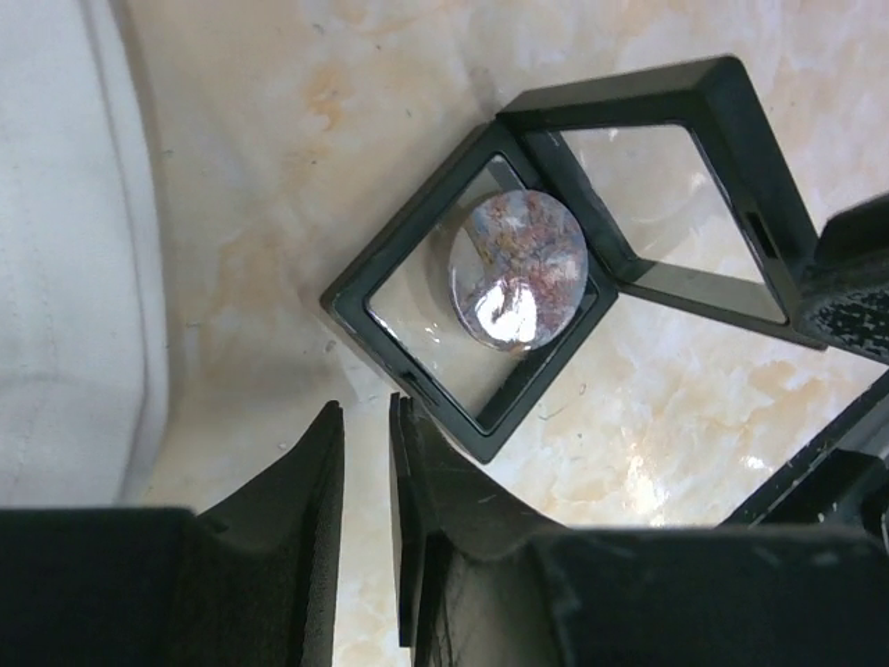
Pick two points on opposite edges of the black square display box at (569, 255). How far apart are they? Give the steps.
Physical span ≈ 10.0 cm
Opposite edges: (347, 331), (792, 179)
Span in the image = √((792 − 347)² + (331 − 179)²) = 470 px
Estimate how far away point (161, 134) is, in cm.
13.3
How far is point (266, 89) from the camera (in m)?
0.141
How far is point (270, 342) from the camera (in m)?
0.151
